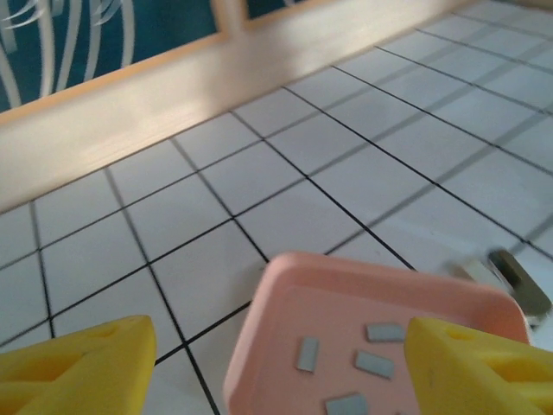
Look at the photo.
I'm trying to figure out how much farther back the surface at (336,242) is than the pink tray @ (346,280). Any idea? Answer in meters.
0.054 m.
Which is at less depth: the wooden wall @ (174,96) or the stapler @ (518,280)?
The stapler.
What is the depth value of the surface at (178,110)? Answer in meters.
0.487 m.
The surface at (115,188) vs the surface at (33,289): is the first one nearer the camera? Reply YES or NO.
NO.
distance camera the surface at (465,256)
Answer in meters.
0.306 m.
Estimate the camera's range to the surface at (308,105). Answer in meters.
0.511 m.
